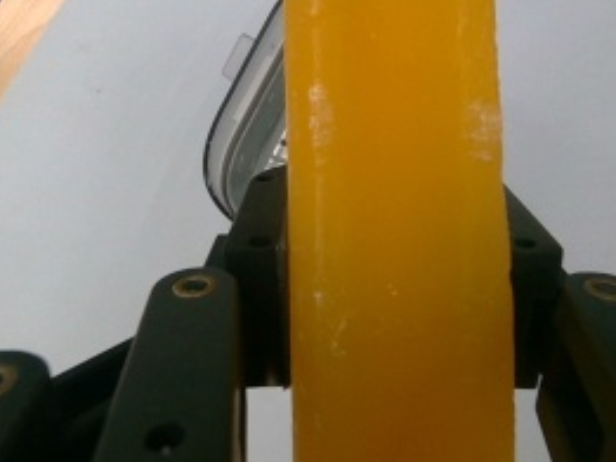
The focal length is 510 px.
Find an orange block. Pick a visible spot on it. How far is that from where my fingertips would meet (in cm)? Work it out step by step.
Where the fingertips would meet: pixel (360, 199), depth ~ 10.8 cm
Orange block: pixel (400, 232), depth ~ 7.5 cm
Forward = object depth - fingertip depth = 7.5 - 10.8 = -3.3 cm
Right of the fingertips ~ 0.4 cm
Down from the fingertips ~ 0.6 cm
Straight-line distance = sqrt(forward**2 + right**2 + down**2) = sqrt((-3.3)**2 + 0.4**2 + 0.6**2) = 3.4 cm
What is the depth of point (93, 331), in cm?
26.4
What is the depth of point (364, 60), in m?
0.077
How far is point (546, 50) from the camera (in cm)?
26.2
